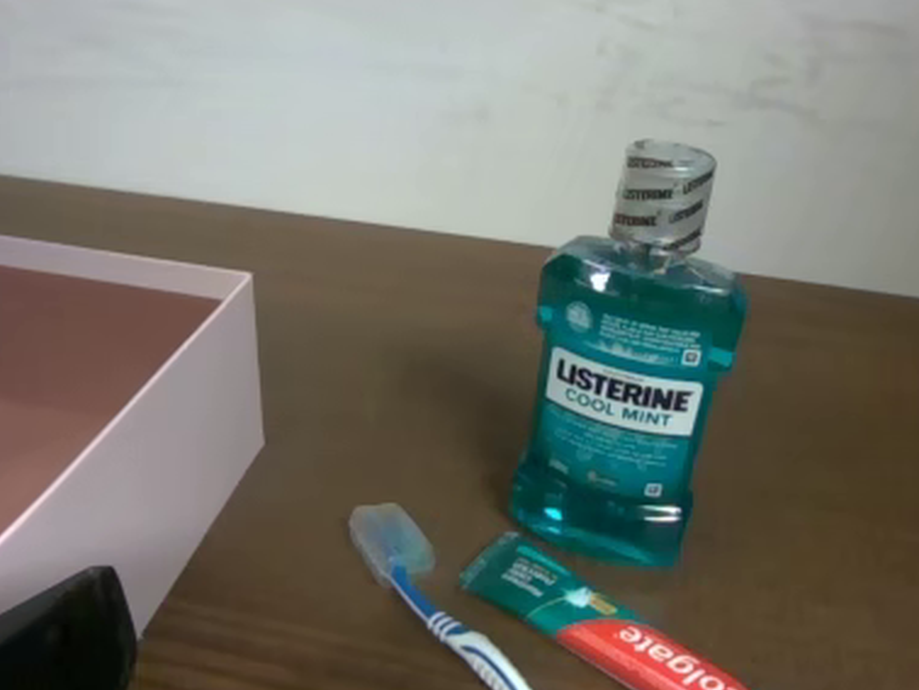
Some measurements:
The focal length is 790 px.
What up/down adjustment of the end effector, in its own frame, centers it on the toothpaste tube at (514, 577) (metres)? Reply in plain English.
The up/down offset of the toothpaste tube at (514, 577) from the tool axis, in the tool frame, is 0.151 metres down.
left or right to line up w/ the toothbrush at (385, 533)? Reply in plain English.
To bring the tool in line with the toothbrush at (385, 533), nudge it left.
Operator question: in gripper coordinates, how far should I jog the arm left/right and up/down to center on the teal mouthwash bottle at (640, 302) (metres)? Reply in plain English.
To line the gripper up with the teal mouthwash bottle at (640, 302) in its own frame, it should move 0.044 metres right and 0.038 metres down.
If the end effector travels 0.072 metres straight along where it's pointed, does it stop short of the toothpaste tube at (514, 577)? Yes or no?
Yes
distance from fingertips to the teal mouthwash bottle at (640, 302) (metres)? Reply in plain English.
Measured from the fingertips, the teal mouthwash bottle at (640, 302) is 0.192 metres away.
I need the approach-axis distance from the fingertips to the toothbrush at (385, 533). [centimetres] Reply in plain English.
Measured along the approach axis, the fingertips are short of the toothbrush at (385, 533) by 19.0 centimetres.
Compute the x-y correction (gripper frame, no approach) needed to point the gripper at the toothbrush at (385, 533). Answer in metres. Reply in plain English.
Aligning the claw with the toothbrush at (385, 533) in the gripper's own frame takes 0.054 metres left and 0.146 metres down.
